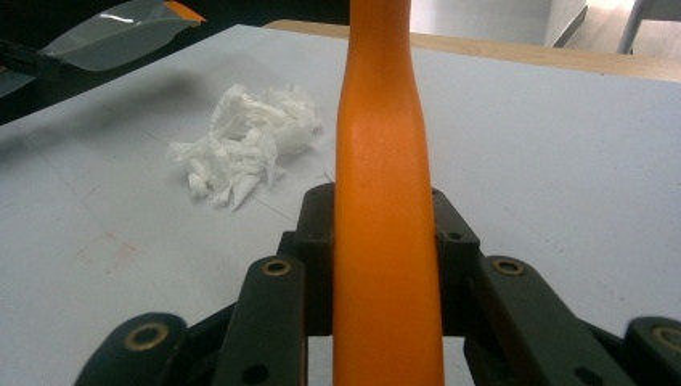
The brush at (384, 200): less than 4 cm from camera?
No
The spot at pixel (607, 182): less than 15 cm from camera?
No
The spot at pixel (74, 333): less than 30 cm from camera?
Yes
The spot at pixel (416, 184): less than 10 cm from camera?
Yes
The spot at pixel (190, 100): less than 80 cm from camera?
Yes
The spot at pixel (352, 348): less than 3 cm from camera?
No
